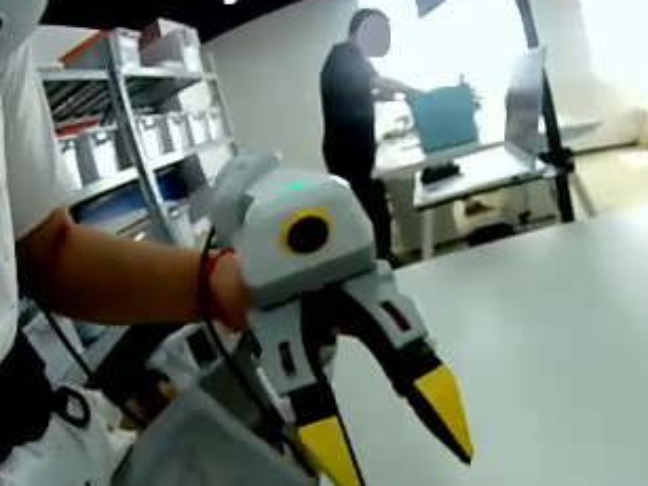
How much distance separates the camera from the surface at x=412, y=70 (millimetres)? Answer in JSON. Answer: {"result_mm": 4061}
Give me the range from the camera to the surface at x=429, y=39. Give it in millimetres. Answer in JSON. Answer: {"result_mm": 3941}
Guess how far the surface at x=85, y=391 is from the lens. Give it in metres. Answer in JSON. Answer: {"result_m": 0.316}
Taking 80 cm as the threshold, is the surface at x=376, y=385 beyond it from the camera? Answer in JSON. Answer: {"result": false}
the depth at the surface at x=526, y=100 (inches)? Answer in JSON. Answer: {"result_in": 34.0}
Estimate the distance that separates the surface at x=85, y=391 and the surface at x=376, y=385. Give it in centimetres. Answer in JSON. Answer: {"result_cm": 33.5}
